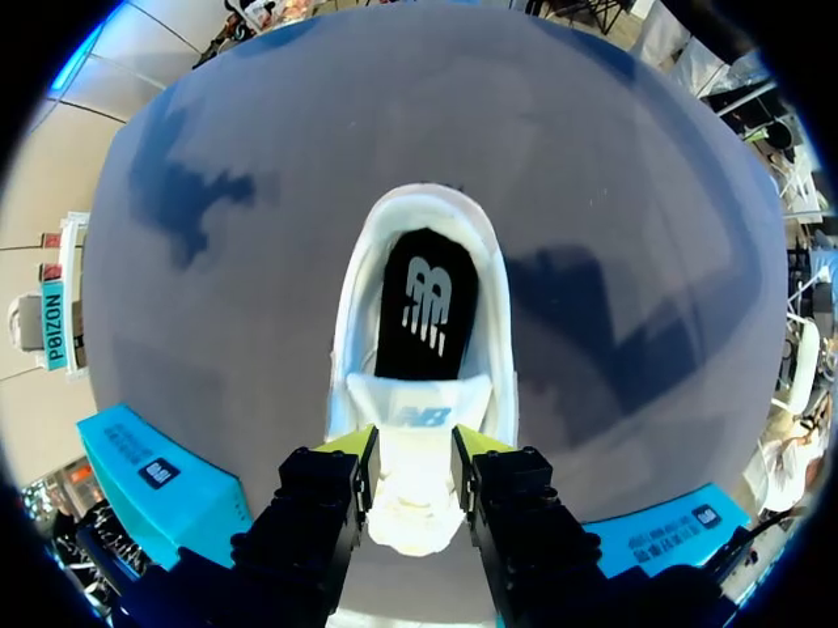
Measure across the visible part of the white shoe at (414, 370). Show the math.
True size ≈ 8.8 cm
Edges: (333, 370), (513, 370)
Apparent size = 513 - 333 = 180 px
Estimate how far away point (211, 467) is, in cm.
25.8
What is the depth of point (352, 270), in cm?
13.0
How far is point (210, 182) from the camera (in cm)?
22.2
